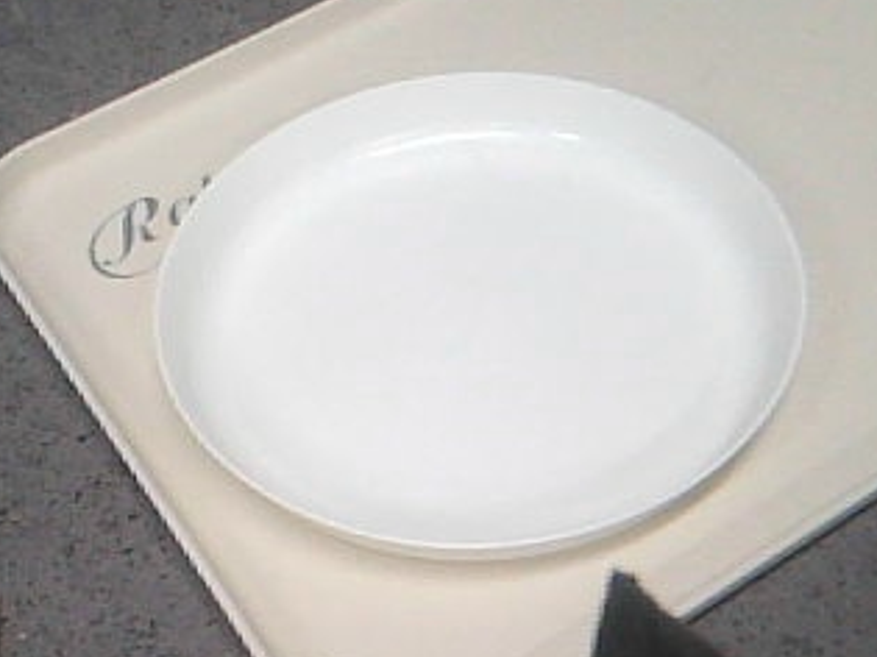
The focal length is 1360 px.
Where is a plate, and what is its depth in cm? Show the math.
Position in the image: (483, 310)
Edges: (157, 315), (803, 315)
Span in pixels = 803 - 157 = 646 px
Actual span ~ 18.1 cm
Distance = focal length * actual span / span in pixels = 1360 * 18.1 / 646 = 38.1 cm
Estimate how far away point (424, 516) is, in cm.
36.2
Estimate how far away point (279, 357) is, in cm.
40.4
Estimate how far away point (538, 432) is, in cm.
37.5
